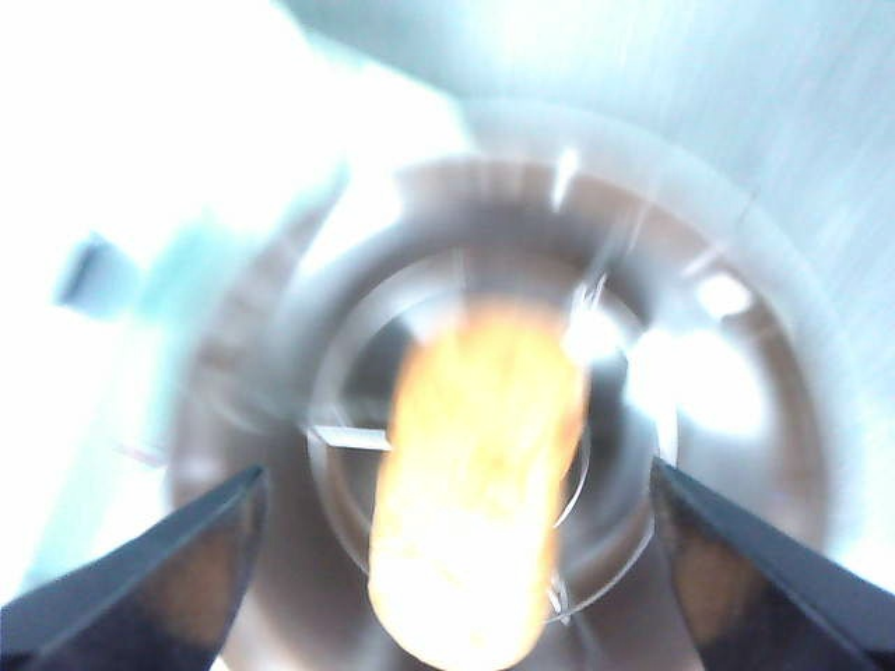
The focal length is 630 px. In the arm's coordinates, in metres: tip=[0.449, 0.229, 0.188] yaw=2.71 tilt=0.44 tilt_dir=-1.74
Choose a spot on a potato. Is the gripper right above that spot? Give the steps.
Potato: pixel (490, 404)
Spot straight below the gripper: (475, 464)
Gap right in the picture ≈ 0.003 m
Gap up in the picture ≈ 0.013 m
Picture right, in the arm's axes = (cos(yaw), sin(yaw)) = (cos(2.71), sin(2.71)) = (-0.908, 0.418)
Picture up, in the arm's axes = (-sin(yaw), cos(yaw)) = (-0.418, -0.908)
Move = gap right * picture right + gap up * picture up = 0.003 * (-0.908, 0.418) + 0.013 * (-0.418, -0.908) = (-0.008, -0.011) m
New position = tip + move = (0.449, 0.229) + (-0.008, -0.011) = (0.441, 0.218) m
Distance to move = sqrt((-0.008)^2 + (-0.011)^2) = 0.014 m
Lined up (within 0.02 m)? 0.014 < 0.02, so yes
